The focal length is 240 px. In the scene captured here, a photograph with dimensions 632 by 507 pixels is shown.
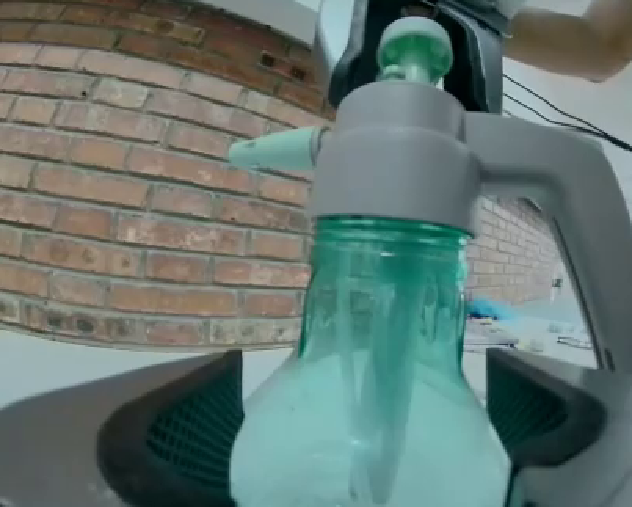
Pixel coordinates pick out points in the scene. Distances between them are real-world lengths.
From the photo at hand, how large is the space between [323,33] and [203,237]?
41.3 centimetres

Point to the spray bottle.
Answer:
[381, 308]

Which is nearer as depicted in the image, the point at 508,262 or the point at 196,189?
the point at 196,189

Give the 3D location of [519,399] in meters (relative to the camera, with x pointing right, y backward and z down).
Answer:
(0.056, -0.046, 0.044)

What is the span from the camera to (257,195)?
472 mm

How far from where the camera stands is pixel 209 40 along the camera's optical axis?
0.392 m

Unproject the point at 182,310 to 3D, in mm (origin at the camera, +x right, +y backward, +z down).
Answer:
(-246, -420, 103)

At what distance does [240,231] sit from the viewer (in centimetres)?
46.1

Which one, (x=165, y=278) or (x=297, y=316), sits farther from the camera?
(x=297, y=316)

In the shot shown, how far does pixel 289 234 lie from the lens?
1.651 feet

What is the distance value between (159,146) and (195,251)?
203 millimetres

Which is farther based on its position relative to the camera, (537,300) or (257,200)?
(537,300)

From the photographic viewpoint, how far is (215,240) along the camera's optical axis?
0.442 meters

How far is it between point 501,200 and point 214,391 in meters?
1.335

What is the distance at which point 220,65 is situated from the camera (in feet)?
1.350

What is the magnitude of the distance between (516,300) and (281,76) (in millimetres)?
1598

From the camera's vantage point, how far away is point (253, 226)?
0.471 metres

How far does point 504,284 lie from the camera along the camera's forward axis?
99.0 centimetres
